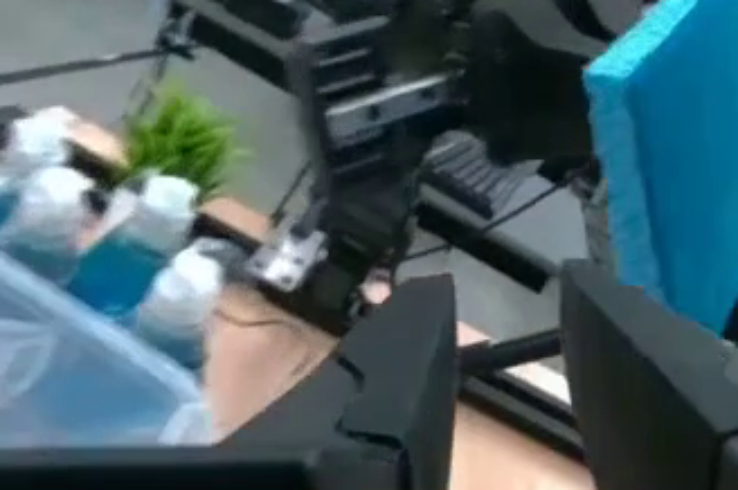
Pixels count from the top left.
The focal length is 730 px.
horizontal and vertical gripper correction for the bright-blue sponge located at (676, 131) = Right by 49 millimetres; up by 1 millimetre.
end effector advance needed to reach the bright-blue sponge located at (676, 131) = 73 millimetres.
